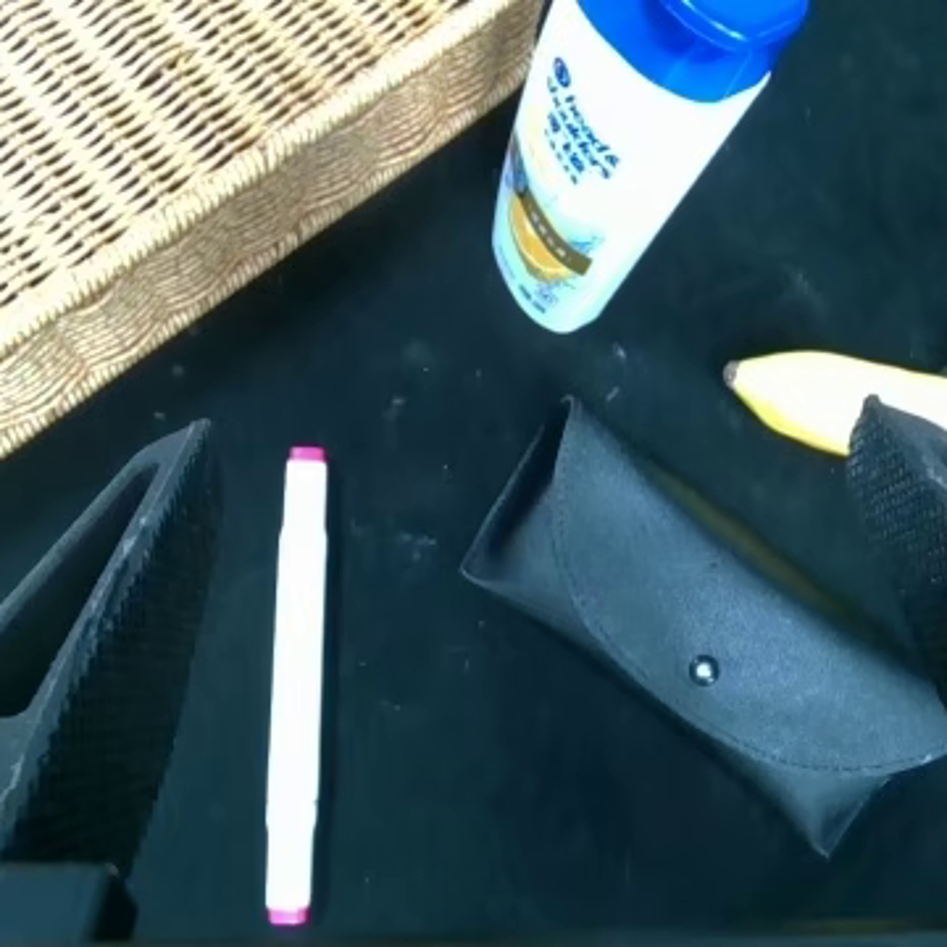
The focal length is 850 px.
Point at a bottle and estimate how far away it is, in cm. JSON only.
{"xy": [651, 67], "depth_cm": 17.9}
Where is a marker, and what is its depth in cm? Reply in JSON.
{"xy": [301, 601], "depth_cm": 28.5}
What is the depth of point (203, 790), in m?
0.278
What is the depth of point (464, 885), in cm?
28.1
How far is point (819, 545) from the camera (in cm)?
31.6
